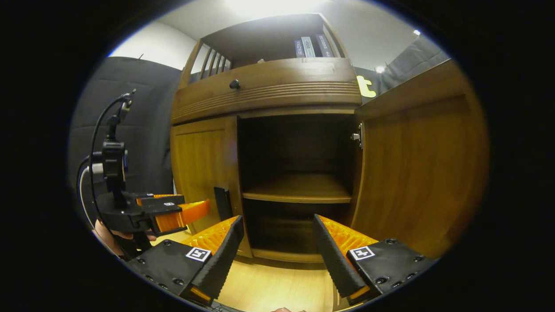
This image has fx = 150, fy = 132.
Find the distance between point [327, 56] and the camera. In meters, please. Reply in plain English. I'd say 0.363 metres.
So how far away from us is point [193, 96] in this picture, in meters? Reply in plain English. That's 0.346 metres.
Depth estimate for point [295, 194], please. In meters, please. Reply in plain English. 0.344 metres, roughly.
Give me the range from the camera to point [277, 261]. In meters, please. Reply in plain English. Somewhere near 0.422 metres.
